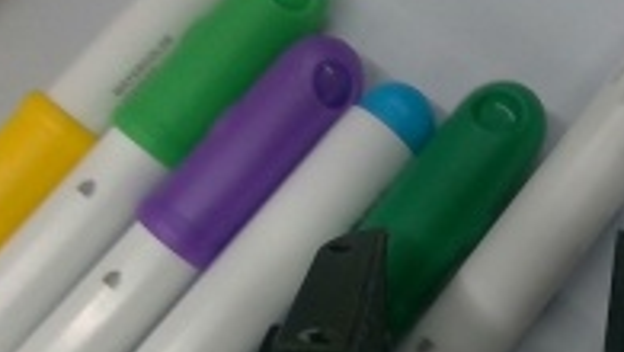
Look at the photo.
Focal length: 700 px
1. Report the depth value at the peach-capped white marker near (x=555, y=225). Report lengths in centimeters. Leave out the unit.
10.7
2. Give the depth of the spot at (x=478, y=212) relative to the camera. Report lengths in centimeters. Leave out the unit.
11.4
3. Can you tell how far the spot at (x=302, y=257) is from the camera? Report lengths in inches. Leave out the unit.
4.7
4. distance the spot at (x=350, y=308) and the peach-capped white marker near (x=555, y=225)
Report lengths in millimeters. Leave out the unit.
49
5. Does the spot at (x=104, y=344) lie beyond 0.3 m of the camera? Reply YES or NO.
NO.
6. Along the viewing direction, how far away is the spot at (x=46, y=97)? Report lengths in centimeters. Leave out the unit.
14.1
